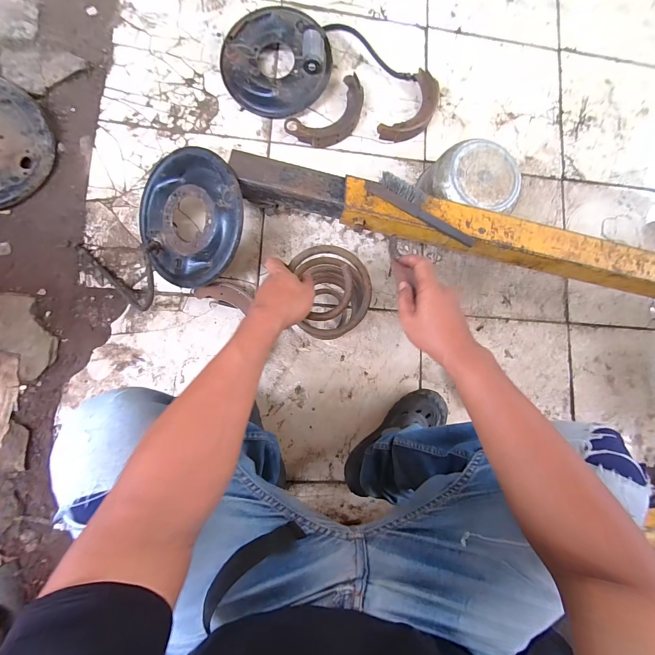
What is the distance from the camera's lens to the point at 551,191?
0.859m

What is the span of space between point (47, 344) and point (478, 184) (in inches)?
39.12

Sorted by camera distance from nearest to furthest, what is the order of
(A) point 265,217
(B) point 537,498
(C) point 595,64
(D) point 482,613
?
1. (B) point 537,498
2. (D) point 482,613
3. (A) point 265,217
4. (C) point 595,64

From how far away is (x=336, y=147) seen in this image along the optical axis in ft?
2.630

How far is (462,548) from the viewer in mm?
346

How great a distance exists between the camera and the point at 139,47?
30.11 inches

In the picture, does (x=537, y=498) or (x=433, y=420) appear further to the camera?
(x=433, y=420)

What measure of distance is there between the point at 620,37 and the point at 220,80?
44.75 inches

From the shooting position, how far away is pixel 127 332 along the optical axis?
702mm

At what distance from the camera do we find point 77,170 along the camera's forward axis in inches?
28.24

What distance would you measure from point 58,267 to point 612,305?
1373mm

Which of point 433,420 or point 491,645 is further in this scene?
point 433,420

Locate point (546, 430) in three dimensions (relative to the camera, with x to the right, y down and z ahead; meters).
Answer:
(0.201, 0.095, 0.288)

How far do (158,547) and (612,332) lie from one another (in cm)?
109.5

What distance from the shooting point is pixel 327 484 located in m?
0.705

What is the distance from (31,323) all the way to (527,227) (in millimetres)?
1062

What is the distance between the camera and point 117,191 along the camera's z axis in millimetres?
730

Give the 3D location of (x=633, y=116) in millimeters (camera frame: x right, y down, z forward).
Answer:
(872, -601, 894)

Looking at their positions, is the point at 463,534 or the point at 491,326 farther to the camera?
the point at 491,326

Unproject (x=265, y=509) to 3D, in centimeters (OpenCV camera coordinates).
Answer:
(-6.9, 20.1, 34.7)

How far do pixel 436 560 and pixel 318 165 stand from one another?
808mm

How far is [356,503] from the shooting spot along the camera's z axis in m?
0.706

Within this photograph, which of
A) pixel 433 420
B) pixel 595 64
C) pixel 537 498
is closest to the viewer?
pixel 537 498
